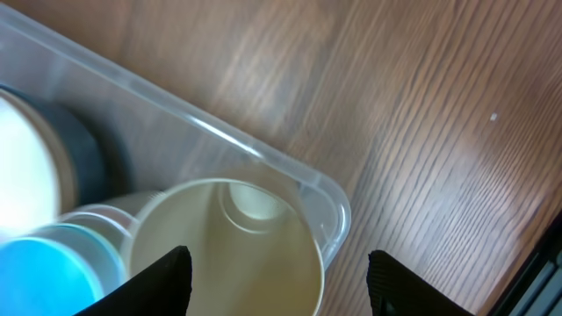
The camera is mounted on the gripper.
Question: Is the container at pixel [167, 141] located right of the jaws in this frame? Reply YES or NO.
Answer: NO.

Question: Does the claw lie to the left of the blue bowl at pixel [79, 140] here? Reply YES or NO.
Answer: NO.

